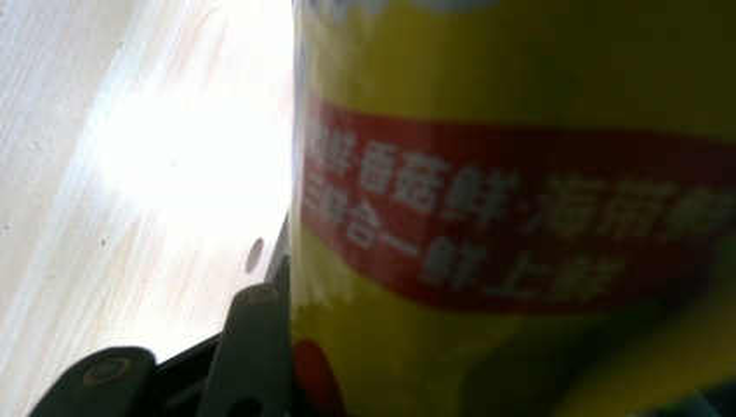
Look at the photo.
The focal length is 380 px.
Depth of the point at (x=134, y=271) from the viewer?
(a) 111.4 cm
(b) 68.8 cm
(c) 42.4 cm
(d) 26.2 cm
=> d
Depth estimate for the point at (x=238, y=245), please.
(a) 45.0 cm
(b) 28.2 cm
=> a
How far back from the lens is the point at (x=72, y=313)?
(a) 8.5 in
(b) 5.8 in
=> a
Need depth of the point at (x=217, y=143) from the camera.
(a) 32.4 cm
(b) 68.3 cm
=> a
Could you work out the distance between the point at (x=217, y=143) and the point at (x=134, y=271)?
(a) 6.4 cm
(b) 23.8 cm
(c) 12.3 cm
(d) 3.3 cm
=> c
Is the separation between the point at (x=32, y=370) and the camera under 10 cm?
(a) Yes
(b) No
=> b
